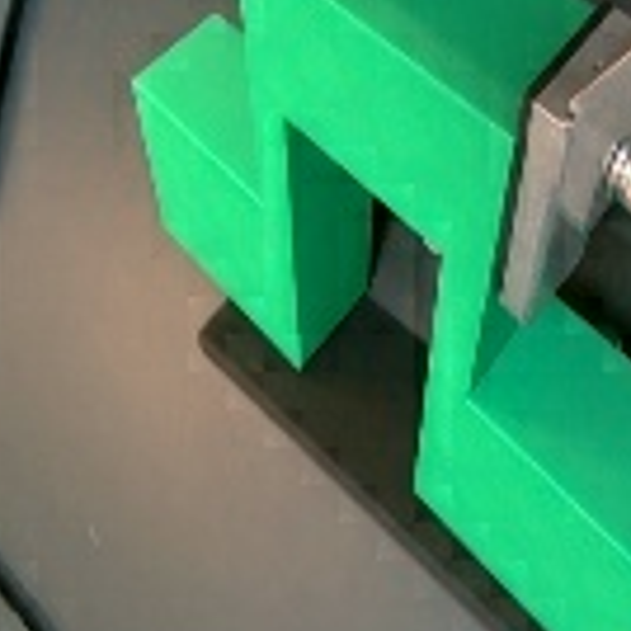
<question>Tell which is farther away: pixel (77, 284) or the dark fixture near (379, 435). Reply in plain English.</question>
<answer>That would be pixel (77, 284).</answer>
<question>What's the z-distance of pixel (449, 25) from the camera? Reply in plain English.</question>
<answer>Depth: 12.1 cm.</answer>
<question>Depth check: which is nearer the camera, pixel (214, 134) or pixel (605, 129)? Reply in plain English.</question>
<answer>The nearer one is pixel (605, 129).</answer>
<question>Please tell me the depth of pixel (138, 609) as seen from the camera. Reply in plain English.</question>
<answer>Roughly 29.2 cm from the viewpoint.</answer>
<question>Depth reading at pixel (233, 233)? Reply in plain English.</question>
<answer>Its depth is about 19.7 cm.</answer>
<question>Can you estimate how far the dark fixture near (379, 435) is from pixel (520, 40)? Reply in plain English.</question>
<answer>My estimate is 10.2 cm.</answer>
